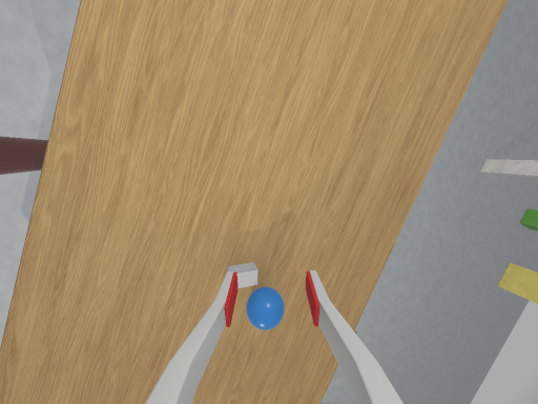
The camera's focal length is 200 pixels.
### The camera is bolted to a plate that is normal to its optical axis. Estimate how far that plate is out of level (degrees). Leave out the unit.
23

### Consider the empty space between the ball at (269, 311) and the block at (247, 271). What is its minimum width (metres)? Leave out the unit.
0.012

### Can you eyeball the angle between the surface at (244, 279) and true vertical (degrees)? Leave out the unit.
90

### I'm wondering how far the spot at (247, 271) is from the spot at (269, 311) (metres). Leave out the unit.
0.071

